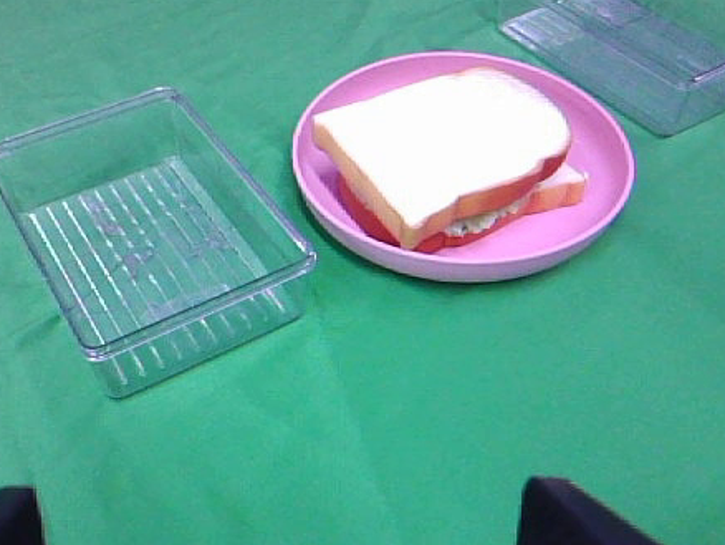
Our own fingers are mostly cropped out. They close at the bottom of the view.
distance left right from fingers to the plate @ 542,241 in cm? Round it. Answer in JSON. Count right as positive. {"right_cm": 17}
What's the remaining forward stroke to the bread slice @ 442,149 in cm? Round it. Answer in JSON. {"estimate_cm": 39}
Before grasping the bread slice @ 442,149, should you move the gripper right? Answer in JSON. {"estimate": true}
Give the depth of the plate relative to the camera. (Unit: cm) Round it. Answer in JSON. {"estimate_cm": 50}
